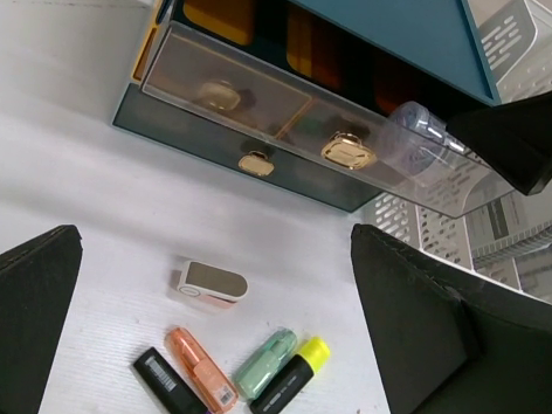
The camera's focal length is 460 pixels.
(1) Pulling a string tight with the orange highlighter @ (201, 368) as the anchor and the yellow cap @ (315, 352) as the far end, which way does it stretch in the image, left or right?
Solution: right
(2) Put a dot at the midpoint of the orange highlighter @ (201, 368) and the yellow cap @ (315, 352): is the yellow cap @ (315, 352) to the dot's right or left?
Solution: right
